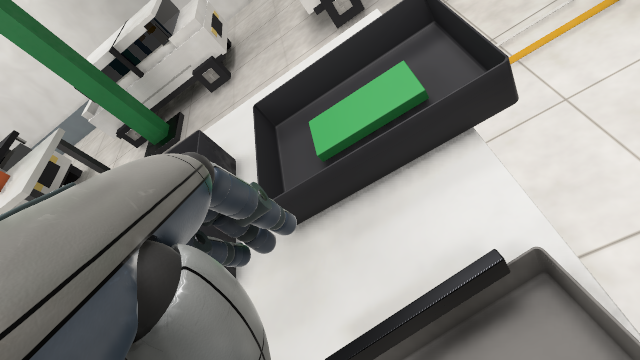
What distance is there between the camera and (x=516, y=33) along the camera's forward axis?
182.2 centimetres

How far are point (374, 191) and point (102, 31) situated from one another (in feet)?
17.568

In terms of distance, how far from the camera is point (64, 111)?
17.485ft

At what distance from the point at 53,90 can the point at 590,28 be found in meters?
6.114

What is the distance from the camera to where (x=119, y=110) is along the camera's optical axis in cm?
328.1

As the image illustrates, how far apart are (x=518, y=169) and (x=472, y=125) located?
99.6 centimetres

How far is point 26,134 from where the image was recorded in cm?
548.0

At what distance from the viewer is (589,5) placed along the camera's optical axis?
167.8 centimetres

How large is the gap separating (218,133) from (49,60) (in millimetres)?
2702

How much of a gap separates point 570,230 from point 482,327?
1016mm

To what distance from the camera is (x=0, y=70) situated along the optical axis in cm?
478.8

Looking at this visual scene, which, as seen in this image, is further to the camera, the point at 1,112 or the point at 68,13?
the point at 1,112

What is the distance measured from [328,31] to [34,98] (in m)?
4.652

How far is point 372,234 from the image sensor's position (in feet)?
1.919

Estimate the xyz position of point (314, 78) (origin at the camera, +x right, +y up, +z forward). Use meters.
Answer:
(-0.013, 0.241, 0.852)

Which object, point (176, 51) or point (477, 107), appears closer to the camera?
point (477, 107)

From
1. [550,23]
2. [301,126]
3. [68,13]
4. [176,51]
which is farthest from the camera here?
[68,13]

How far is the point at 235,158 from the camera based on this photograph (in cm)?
96.4

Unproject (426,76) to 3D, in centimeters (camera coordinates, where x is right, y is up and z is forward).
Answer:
(21.4, 20.8, 72.0)

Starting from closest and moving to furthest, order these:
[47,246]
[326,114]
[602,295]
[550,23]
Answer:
[47,246] < [602,295] < [326,114] < [550,23]

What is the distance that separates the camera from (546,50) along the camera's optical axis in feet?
5.479

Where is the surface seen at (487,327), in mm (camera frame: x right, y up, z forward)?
(196, -173, 420)
